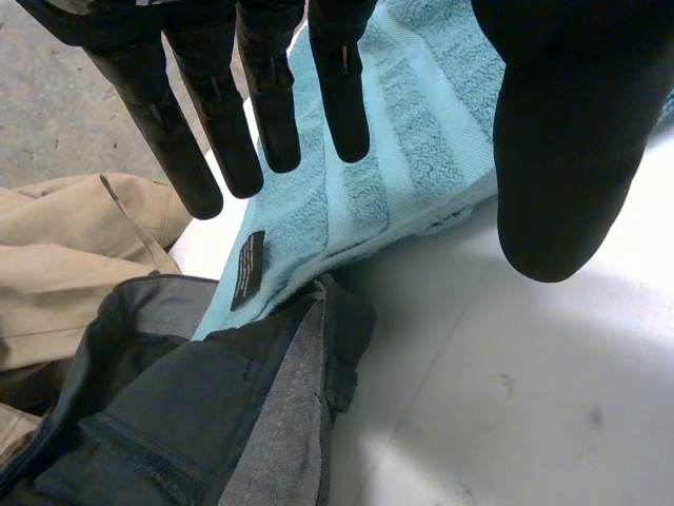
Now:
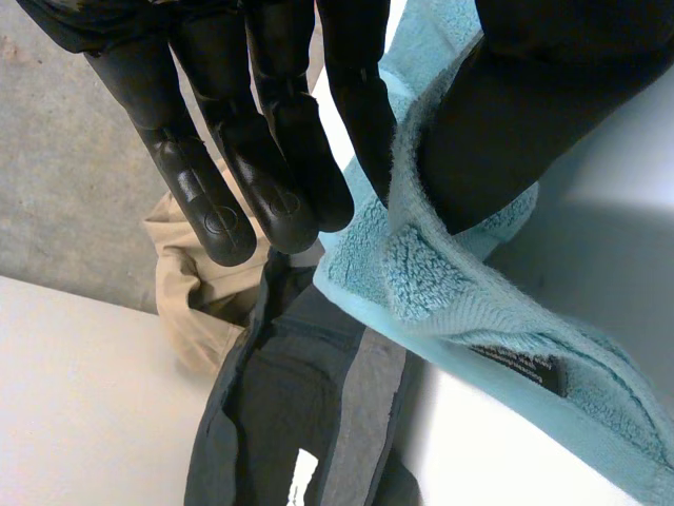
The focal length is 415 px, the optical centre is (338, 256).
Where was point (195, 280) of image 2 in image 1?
out of view
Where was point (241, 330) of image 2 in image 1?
[37, 423]
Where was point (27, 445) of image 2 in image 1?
out of view
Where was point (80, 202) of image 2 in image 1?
out of view
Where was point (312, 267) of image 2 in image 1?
[169, 336]
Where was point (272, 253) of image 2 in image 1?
[111, 308]
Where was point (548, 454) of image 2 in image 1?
out of view
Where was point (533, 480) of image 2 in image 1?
out of view
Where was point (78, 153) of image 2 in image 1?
out of view
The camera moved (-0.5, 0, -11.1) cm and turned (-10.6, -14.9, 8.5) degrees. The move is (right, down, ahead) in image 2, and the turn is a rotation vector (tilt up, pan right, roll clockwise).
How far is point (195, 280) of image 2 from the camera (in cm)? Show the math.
Same point in image 1: out of view, so can't triangulate
Estimated depth ≈ 47.5 cm
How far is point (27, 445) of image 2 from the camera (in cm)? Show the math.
Same point in image 1: out of view, so can't triangulate
Estimated depth ≈ 38.2 cm
